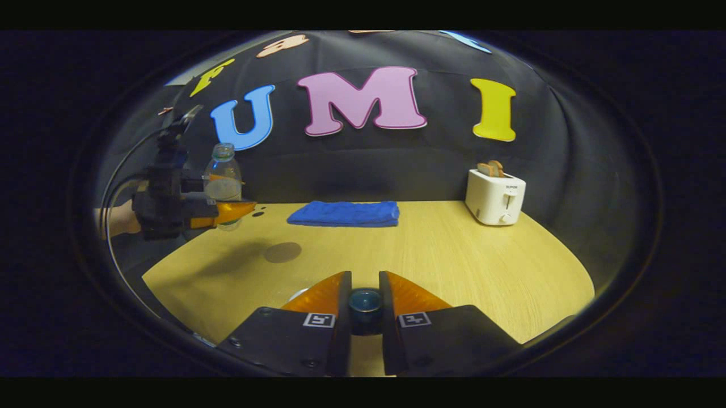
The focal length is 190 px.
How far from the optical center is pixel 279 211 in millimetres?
704

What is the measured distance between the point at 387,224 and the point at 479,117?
540mm

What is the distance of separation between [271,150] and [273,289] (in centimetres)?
54.3

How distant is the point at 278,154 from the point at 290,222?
29.2cm

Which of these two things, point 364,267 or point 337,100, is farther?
point 337,100

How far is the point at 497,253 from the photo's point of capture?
0.34 meters

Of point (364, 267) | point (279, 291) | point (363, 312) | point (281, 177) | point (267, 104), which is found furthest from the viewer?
point (281, 177)

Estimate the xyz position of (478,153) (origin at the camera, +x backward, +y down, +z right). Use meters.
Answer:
(-0.546, -0.230, 0.423)

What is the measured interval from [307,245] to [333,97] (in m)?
0.53

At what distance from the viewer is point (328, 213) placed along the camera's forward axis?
60.5 cm

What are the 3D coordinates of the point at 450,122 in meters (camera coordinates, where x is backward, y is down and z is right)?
(-0.499, -0.329, 0.291)

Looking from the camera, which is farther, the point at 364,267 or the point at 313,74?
the point at 313,74

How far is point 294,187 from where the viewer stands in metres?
0.68

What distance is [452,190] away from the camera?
650 millimetres

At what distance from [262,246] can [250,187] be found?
1.279 feet

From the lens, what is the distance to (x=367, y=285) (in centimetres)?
31.1

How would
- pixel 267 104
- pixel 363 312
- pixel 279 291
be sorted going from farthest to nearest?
pixel 267 104
pixel 279 291
pixel 363 312

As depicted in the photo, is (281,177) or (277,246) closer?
(277,246)

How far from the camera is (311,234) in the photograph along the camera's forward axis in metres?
0.51

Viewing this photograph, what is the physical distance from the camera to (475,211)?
0.53m

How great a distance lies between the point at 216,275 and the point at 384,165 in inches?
25.49

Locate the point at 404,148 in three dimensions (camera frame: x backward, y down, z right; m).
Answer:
(-0.569, -0.231, 0.134)

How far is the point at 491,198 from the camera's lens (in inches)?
16.76
